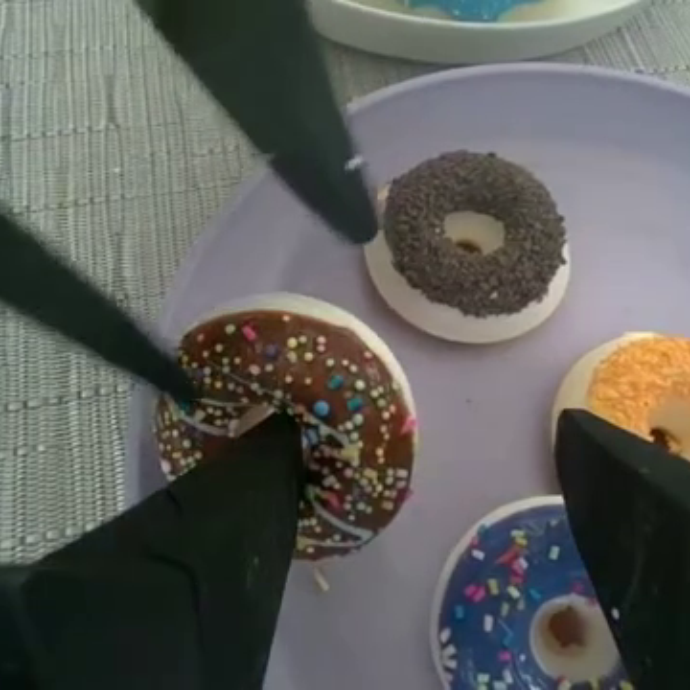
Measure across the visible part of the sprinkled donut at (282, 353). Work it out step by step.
Actual size ≈ 4.5 cm
Edge pixels: (181, 346), (409, 489)
Apparent size = √((409 − 181)² + (489 − 346)²) = 269 px
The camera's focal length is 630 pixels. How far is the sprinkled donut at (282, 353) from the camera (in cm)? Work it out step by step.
Distance from the camera = focal length × actual size ÷ apparent size = 630 × 4.5 ÷ 269 = 10.5 cm
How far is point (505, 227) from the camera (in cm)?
15.0
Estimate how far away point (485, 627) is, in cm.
11.1
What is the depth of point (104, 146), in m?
0.175
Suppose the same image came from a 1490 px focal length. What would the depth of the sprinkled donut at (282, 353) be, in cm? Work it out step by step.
Distance from the camera = focal length × actual size ÷ apparent size = 1490 × 4.5 ÷ 269 = 24.9 cm
